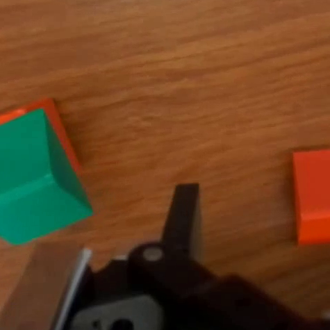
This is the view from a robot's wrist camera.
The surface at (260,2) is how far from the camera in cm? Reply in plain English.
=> It's 17.9 cm away.
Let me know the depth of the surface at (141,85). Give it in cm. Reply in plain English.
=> About 19.3 cm.
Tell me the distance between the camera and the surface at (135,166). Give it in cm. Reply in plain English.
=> About 20.1 cm from the camera.
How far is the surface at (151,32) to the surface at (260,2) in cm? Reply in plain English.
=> It comes to 4.1 cm.
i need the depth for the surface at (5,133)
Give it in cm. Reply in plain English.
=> Roughly 16.9 cm.
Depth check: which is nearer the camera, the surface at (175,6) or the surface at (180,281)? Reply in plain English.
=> the surface at (180,281)
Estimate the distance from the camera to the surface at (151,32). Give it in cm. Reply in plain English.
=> I'd estimate 18.8 cm.
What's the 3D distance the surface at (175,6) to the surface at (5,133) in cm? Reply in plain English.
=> It's about 7.2 cm.
